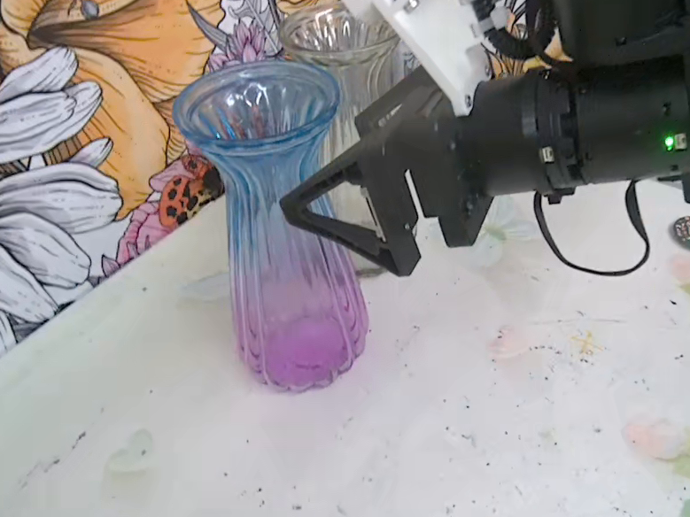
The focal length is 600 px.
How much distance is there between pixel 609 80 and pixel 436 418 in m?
0.284

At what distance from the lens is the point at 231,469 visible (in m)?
0.452

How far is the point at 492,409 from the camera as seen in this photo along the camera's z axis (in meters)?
0.453

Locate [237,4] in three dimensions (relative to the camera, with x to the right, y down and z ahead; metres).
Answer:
(-0.111, -0.256, 0.654)

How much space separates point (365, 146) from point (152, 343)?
1.137 feet

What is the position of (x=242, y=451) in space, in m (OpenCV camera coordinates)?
(-0.072, 0.131, 0.462)

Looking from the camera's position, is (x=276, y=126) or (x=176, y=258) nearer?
(x=276, y=126)

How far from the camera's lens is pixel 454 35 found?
0.920 feet

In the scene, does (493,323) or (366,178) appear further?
(493,323)

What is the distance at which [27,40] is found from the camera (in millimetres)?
511

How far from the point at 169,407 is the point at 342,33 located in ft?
1.007

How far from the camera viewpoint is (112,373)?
0.533 metres

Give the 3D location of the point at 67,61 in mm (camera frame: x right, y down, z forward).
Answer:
(-229, -158, 541)

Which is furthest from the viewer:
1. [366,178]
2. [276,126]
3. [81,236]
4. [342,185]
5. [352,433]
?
[81,236]

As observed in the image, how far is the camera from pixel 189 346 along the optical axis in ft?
1.782

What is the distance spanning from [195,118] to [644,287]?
0.406m

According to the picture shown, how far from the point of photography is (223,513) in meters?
0.429

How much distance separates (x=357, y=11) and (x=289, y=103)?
0.410 feet

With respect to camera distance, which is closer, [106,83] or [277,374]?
[277,374]

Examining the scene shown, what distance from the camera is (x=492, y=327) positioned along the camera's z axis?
0.510 m

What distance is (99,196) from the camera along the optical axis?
608mm

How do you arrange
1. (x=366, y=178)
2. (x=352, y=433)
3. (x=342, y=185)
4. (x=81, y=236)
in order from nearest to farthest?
(x=366, y=178)
(x=342, y=185)
(x=352, y=433)
(x=81, y=236)
